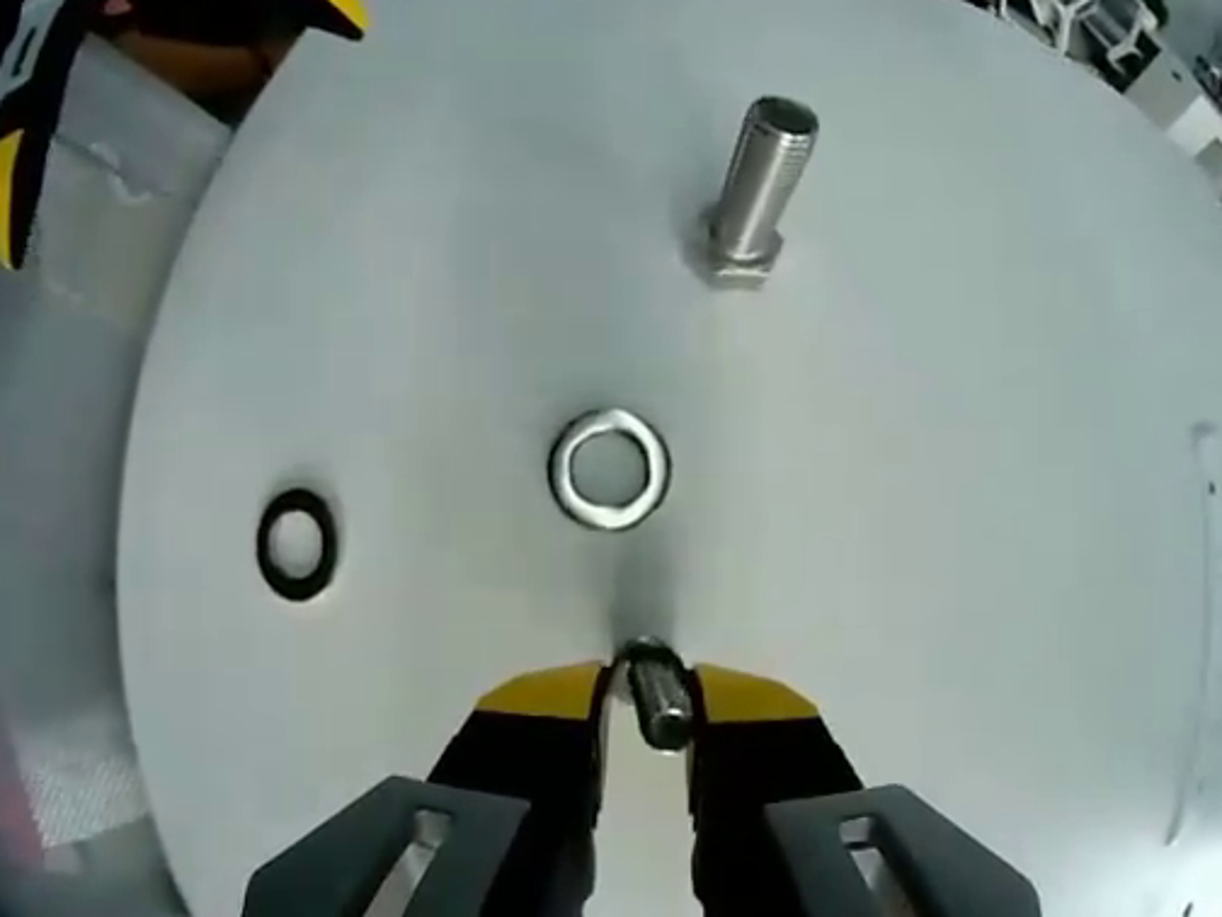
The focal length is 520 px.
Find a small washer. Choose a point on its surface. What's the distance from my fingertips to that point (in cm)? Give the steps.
Where the fingertips would meet: pixel (639, 679), depth: about 12.5 cm
Small washer: pixel (609, 517), depth: about 14.3 cm
Forward = object depth - fingertip depth = 14.3 - 12.5 = 1.8 cm
Right of the fingertips: about -0.8 cm
Down from the fingertips: about -4.1 cm
Total distance = sqrt(forward^2 + right^2 + down^2) = sqrt(1.8^2 + (-0.8)^2 + (-4.1)^2) = 4.5 cm
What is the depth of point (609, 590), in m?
0.140
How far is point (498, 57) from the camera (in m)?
0.199
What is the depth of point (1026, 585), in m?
0.142
